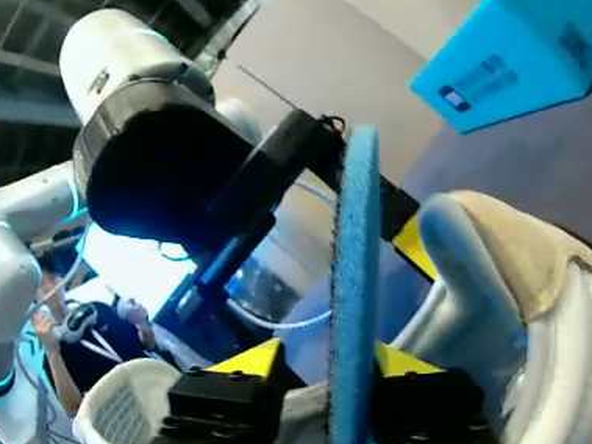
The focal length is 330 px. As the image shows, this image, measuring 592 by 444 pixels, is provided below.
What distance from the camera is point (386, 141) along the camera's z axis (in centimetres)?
172.2

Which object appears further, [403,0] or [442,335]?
[403,0]

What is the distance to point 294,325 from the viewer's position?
0.713 m

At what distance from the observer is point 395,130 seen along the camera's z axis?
5.534 feet

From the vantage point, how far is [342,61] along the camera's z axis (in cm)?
163.9

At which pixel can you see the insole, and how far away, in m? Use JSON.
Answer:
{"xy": [352, 260], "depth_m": 0.071}

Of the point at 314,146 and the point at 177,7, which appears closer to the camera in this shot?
the point at 314,146

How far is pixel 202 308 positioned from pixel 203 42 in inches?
231.33

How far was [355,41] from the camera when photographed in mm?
1578

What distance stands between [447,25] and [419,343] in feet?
6.496

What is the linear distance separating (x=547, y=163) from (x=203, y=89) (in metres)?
0.301

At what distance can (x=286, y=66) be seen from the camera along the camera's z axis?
5.704ft

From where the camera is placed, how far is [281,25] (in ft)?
5.440

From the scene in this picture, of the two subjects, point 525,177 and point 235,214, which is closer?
point 235,214

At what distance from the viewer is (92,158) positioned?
0.104 m

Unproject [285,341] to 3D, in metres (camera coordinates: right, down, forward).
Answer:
(-0.028, 0.269, 0.709)

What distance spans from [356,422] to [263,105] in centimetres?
194.3

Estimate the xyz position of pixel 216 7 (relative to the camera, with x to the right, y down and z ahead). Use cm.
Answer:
(-137.8, -347.0, 442.9)
